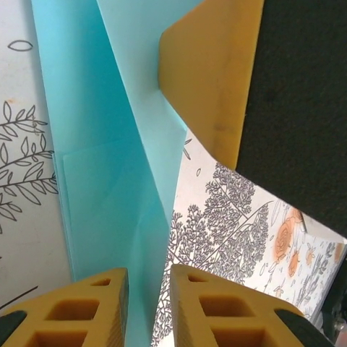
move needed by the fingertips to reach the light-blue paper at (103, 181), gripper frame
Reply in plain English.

About 0.015m to the left, 0.029m up and 0.014m forward.

